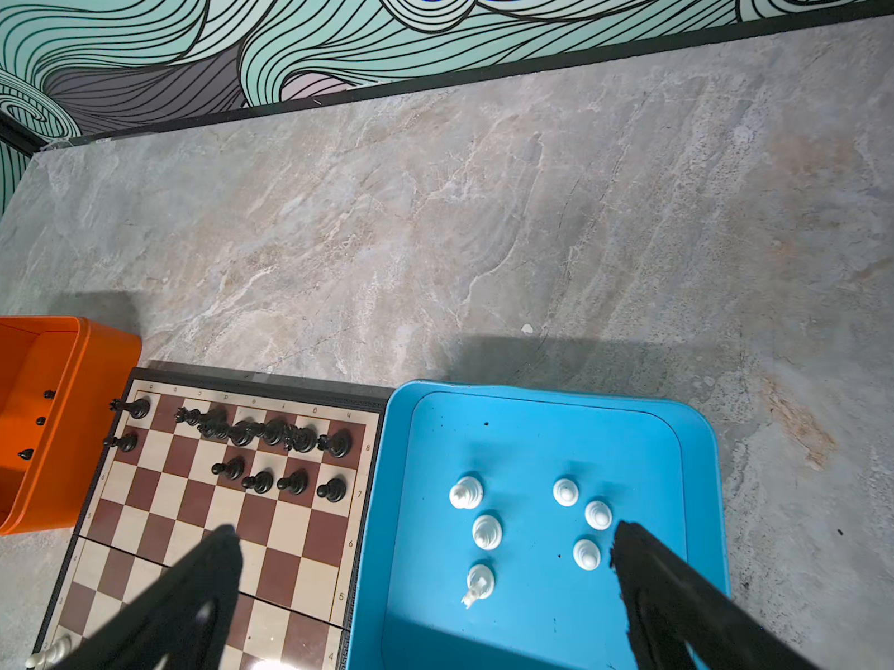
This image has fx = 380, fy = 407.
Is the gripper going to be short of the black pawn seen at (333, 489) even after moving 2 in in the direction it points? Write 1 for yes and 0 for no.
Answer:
1
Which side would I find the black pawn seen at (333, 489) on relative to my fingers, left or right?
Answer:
Left.
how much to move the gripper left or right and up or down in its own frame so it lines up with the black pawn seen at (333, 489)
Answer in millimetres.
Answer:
63 mm left; 131 mm down.
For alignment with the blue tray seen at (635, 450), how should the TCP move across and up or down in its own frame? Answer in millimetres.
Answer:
140 mm right; 90 mm down.
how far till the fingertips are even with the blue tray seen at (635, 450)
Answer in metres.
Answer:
0.126 m.
